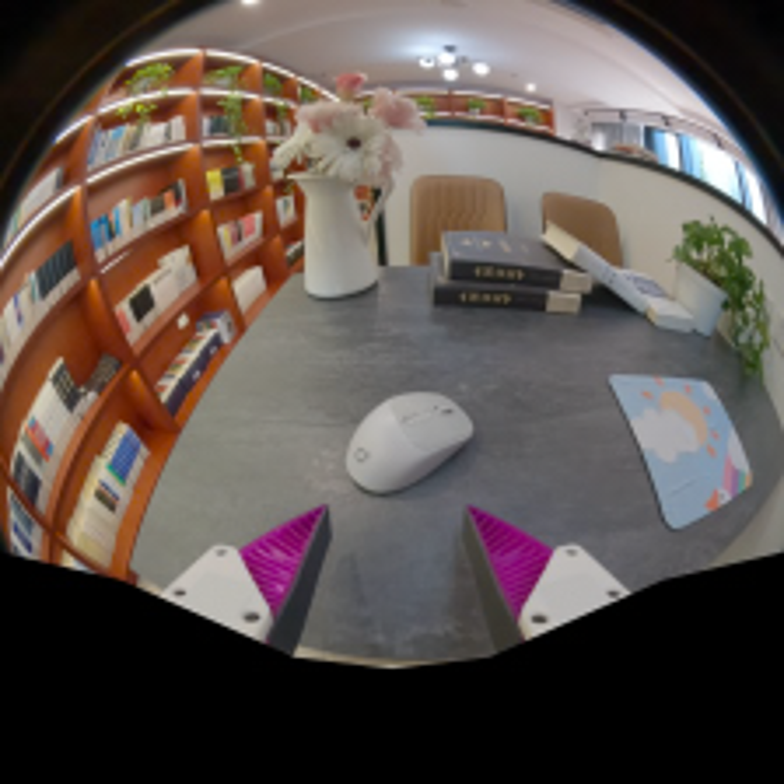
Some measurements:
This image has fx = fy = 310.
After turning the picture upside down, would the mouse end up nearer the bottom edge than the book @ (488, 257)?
no
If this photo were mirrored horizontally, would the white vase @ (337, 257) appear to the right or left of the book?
right
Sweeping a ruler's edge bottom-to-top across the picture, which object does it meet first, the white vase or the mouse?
the mouse
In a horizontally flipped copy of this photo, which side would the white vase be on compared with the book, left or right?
right
